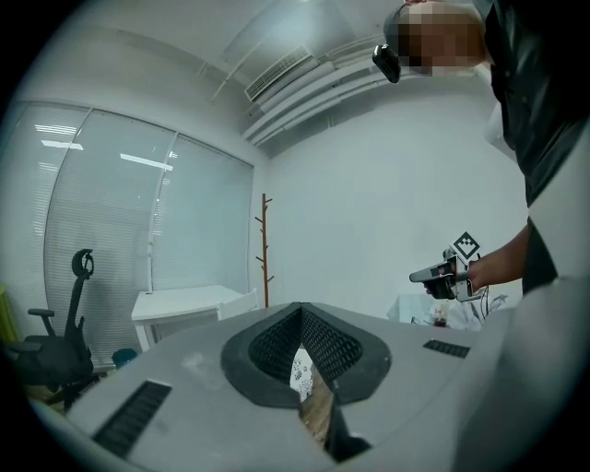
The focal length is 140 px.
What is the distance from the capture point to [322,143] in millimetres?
1467

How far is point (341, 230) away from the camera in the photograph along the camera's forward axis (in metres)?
1.277

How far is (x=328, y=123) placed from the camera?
1.428m

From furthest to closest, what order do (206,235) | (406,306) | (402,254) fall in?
(206,235)
(402,254)
(406,306)

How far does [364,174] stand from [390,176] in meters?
0.236

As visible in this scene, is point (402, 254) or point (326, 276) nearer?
point (402, 254)

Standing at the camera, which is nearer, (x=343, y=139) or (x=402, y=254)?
(x=402, y=254)

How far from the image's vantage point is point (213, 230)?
4.379 feet

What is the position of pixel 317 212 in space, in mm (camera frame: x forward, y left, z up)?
(1445, -227, 247)

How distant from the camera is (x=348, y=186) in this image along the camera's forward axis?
1257 mm

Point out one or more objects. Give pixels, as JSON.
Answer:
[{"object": "cushion", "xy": [300, 371]}]

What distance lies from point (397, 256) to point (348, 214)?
57.0 centimetres

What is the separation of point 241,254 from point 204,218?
0.587 metres

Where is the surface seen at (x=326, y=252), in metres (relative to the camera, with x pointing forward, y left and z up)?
(1.347, -0.303, -0.161)

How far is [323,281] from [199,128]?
84.59 inches

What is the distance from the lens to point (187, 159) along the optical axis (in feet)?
3.597

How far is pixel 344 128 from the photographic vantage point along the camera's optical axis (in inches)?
51.43

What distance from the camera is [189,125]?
1.042 m
